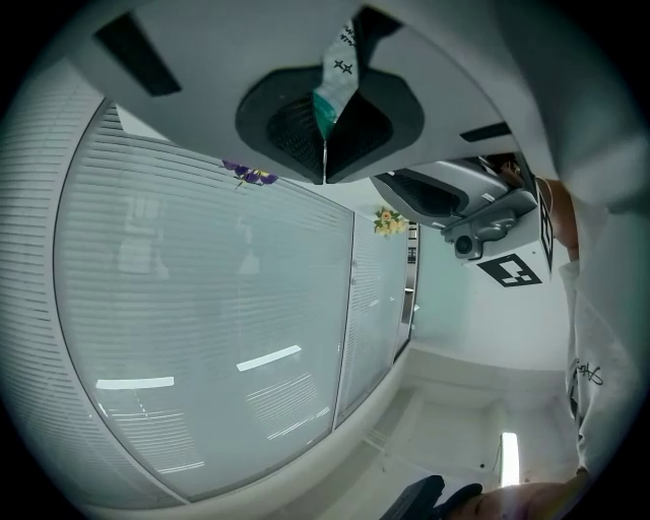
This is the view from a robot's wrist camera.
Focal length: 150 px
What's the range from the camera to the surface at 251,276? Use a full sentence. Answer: The surface at 251,276 appears at a camera distance of 449 millimetres.
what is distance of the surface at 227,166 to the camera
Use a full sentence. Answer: The camera is separated from the surface at 227,166 by 203 millimetres.
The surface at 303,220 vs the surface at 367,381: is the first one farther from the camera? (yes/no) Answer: No
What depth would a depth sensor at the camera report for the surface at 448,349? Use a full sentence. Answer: The depth of the surface at 448,349 is 1794 millimetres.
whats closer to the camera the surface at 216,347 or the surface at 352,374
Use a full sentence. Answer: Of the surface at 352,374 and the surface at 216,347, the one nearer the lens is the surface at 216,347.
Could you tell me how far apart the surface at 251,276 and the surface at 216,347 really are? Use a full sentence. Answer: In the real scene, the surface at 251,276 and the surface at 216,347 are separated by 243 millimetres, point to point.
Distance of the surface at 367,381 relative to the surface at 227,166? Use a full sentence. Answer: Going straight from the surface at 227,166 to the surface at 367,381 covers 1603 millimetres.
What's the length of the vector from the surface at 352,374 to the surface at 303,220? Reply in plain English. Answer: Straight-line distance, the surface at 352,374 to the surface at 303,220: 1024 millimetres.
